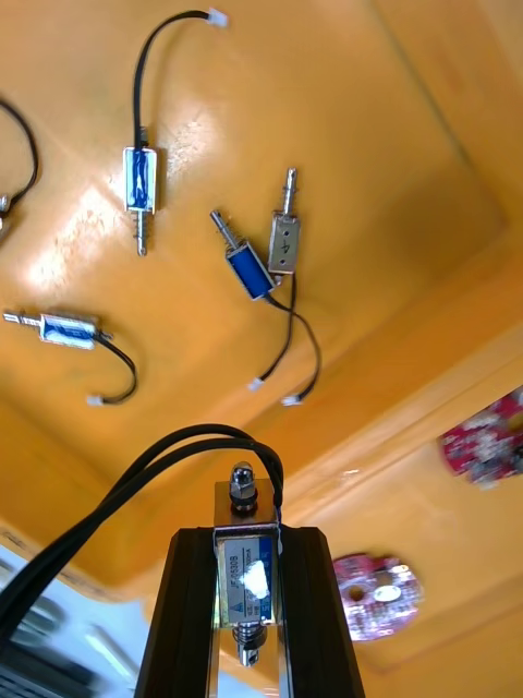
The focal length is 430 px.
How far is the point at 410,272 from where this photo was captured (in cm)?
24.2

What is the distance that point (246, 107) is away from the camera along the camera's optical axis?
207mm

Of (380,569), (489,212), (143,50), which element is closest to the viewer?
(143,50)

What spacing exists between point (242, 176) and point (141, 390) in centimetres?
14.5

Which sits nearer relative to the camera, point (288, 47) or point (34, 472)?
point (288, 47)

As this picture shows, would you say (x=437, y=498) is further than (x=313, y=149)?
Yes

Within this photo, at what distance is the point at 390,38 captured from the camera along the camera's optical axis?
0.195m

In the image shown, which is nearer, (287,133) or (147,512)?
(287,133)

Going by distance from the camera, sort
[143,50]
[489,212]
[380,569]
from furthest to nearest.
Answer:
1. [380,569]
2. [489,212]
3. [143,50]

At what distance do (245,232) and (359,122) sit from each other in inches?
3.07

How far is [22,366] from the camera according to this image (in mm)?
266

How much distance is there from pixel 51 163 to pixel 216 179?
84 millimetres

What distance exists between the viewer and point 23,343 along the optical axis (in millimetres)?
259

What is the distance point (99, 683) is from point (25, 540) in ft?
0.950

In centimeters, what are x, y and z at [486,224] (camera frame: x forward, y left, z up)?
(23.1, -12.8, 6.2)

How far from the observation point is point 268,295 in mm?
240

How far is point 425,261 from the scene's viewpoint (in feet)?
0.786

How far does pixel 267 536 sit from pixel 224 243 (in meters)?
0.172

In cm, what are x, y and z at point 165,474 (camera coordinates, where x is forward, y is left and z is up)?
(30.4, 6.1, -9.7)

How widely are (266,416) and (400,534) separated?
15.5 cm

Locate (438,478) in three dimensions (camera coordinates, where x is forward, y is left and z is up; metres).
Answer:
(0.305, -0.134, -0.100)

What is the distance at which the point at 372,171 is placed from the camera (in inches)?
8.65

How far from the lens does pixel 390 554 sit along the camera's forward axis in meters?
0.338
